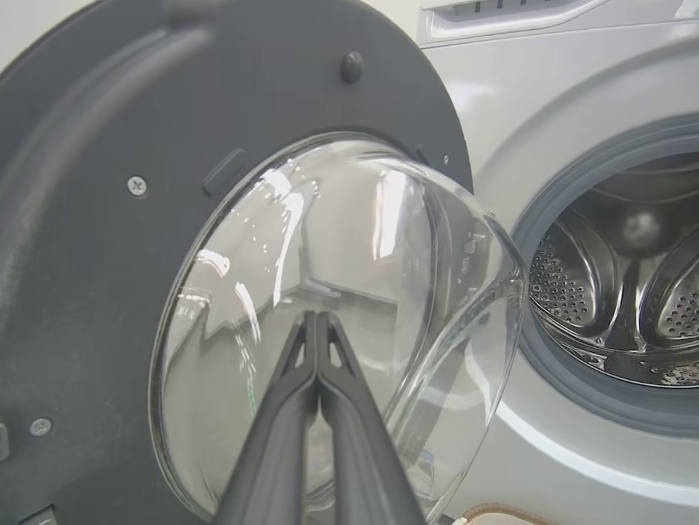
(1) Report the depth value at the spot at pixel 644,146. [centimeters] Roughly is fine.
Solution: I'd say 36 centimeters.
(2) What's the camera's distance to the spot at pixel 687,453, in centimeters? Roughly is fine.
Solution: Somewhere near 42 centimeters.
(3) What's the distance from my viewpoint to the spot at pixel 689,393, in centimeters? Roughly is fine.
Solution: 42 centimeters from the camera.
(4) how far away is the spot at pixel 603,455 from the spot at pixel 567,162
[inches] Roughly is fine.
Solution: Looks like 14 inches.
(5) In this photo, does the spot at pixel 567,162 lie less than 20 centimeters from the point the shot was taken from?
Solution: no
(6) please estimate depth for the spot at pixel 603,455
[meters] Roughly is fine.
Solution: 0.46 meters.
